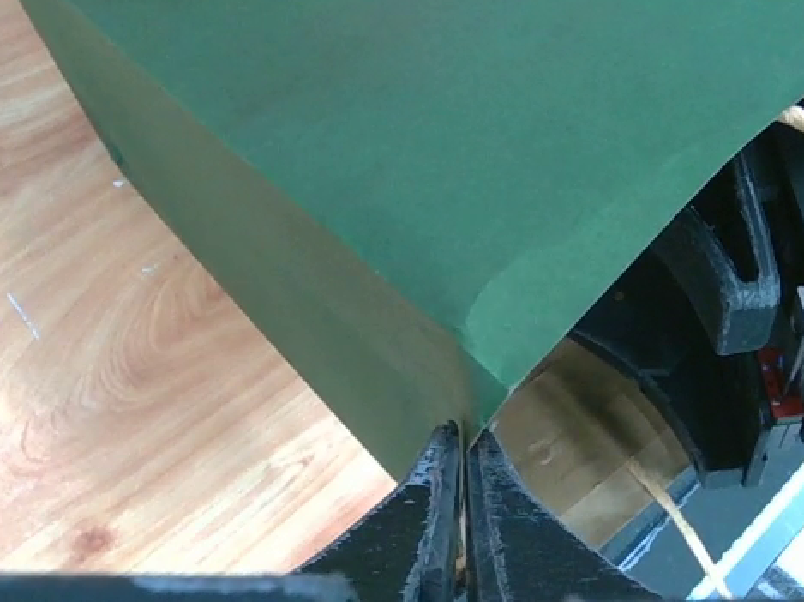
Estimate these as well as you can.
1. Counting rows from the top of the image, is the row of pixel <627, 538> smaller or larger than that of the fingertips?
The row number is larger for pixel <627, 538>.
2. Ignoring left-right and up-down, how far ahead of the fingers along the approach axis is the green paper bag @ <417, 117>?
I'd say 46 mm.
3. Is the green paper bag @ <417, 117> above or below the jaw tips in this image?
The green paper bag @ <417, 117> appears above the jaw tips in the image.
